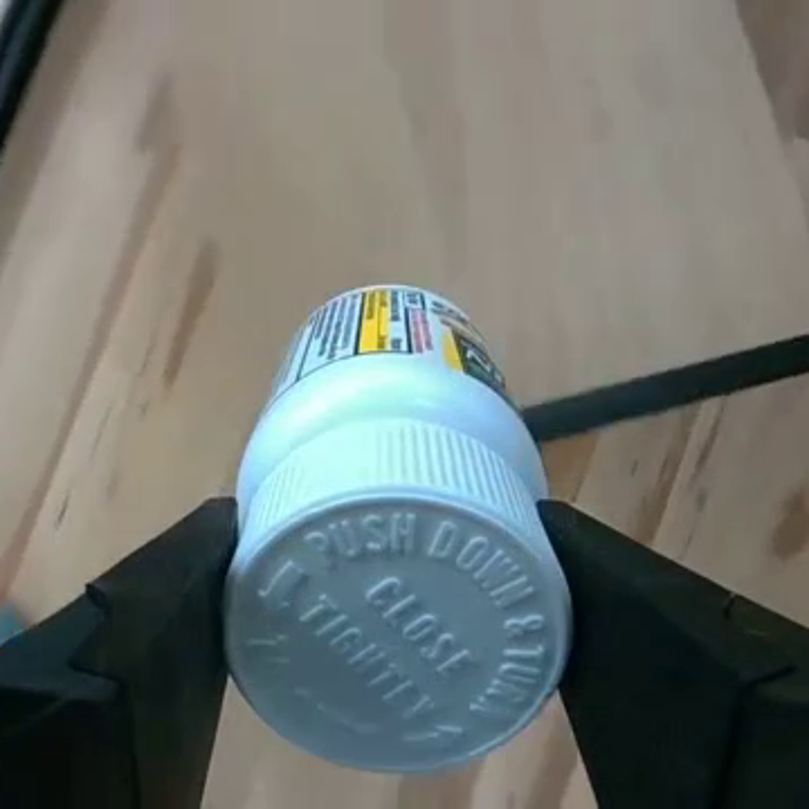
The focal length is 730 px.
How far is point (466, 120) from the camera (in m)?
0.393
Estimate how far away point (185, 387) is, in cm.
39.1
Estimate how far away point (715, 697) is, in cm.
6.4
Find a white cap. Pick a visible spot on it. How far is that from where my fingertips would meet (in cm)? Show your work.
Where the fingertips would meet: at (398, 537), depth ≈ 11.0 cm
White cap: at (398, 598), depth ≈ 8.4 cm
Forward = object depth - fingertip depth = 8.4 - 11.0 = -2.6 cm
Right of the fingertips ≈ -0.2 cm
Down from the fingertips ≈ 0.3 cm
Straight-line distance = sqrt(forward^2 + right^2 + down^2) = sqrt((-2.6)^2 + (-0.2)^2 + 0.3^2) = 2.6 cm
